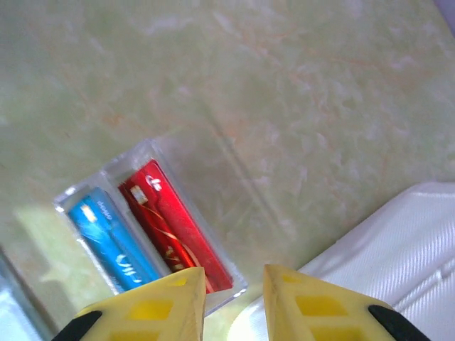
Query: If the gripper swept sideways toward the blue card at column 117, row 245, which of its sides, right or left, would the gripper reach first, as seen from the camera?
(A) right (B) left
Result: (A)
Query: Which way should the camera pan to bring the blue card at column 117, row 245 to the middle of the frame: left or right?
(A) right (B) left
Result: (B)
